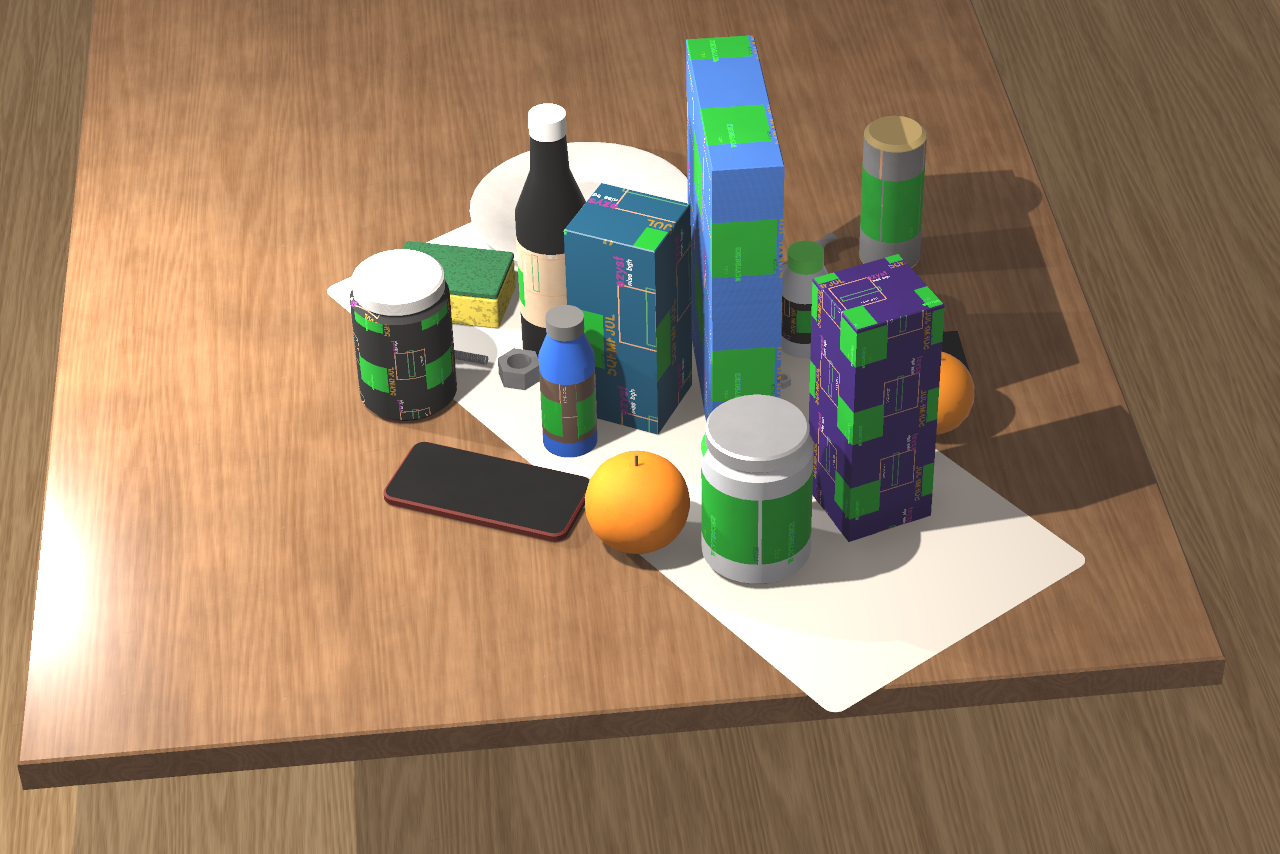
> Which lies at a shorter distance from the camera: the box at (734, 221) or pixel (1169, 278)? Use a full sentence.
Measured from the camera, the closer of the box at (734, 221) and pixel (1169, 278) is the box at (734, 221).
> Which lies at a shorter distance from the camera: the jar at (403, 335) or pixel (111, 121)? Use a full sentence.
Measured from the camera, the closer of the jar at (403, 335) and pixel (111, 121) is the jar at (403, 335).
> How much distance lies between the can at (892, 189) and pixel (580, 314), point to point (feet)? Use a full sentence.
As the crow flies, the can at (892, 189) to pixel (580, 314) is 1.1 feet.
